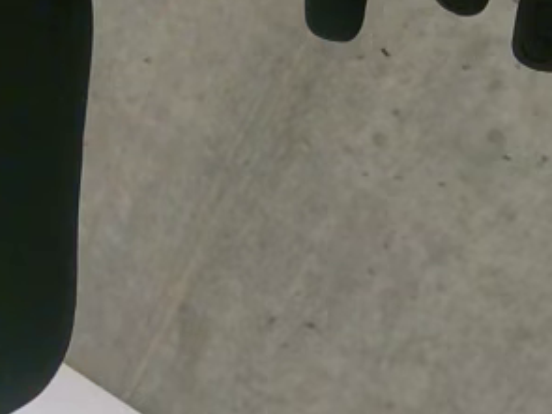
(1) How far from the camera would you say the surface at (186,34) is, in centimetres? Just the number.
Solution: 74.6
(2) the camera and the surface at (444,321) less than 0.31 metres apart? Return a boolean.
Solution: false
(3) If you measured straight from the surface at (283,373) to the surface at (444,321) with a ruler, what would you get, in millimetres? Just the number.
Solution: 163
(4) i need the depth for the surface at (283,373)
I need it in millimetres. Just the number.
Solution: 707
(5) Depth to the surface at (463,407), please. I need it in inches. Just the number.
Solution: 25.8
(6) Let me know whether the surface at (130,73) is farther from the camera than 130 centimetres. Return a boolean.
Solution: false
